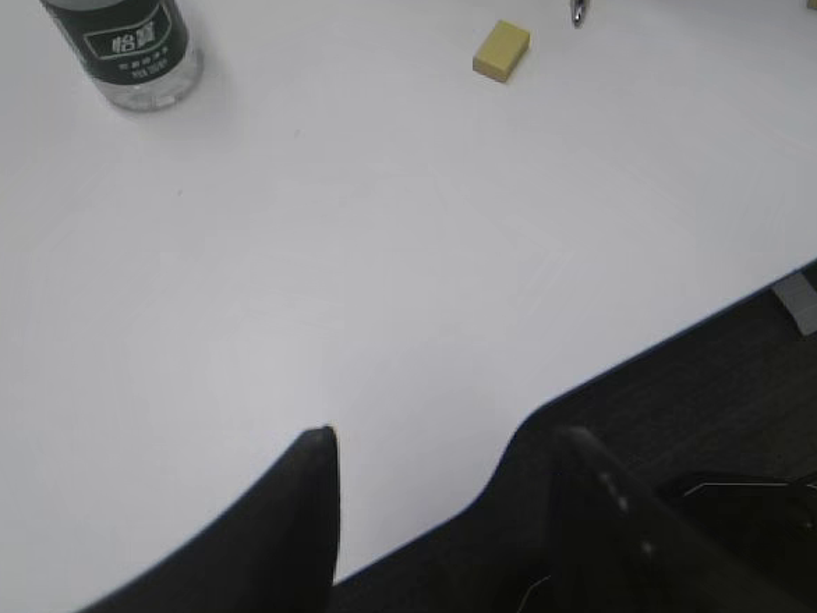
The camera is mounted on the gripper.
Horizontal alignment with the pen at x=577, y=16 requires moving which way, left or right? Right.
TCP to the bottle at x=126, y=32, side/vertical/depth components? 14.5 cm to the left, 7.5 cm up and 24.4 cm forward.
Which way, up or down in its own camera frame, should the end effector shift to point directly at the pen at x=577, y=16? Up.
Up or down in my own frame, to aim at the yellow eraser at x=506, y=43? Up.
How far do the fingertips need to slide left or right to match up with the yellow eraser at x=506, y=43? 3.9 cm to the right.
Distance of the pen at x=577, y=16 from the lens? 40.7 cm.
